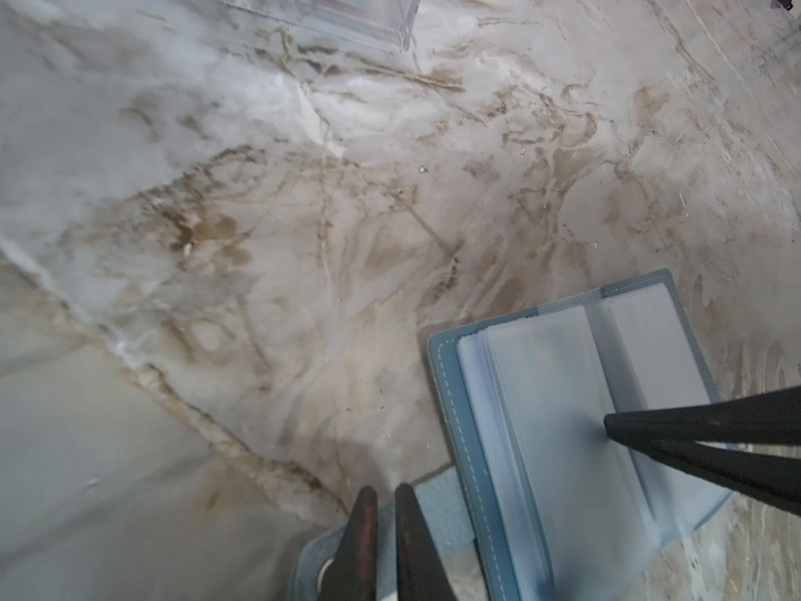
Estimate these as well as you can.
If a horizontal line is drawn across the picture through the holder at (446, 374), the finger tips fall below it.
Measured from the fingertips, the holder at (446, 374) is 42 millimeters away.
